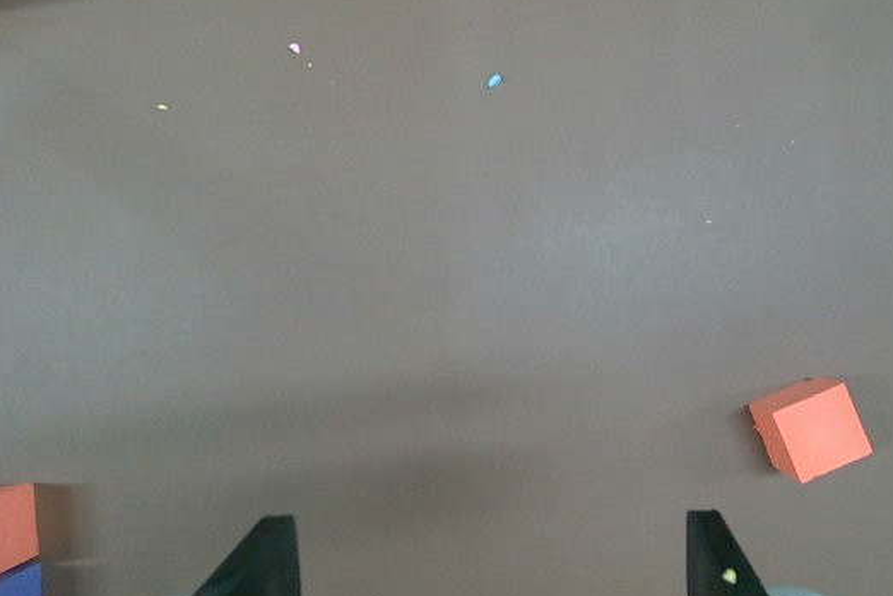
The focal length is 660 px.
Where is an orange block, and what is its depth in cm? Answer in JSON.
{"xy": [17, 516], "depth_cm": 54.3}
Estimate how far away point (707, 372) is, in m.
0.567
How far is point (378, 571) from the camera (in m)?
0.560
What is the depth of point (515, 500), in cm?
56.3
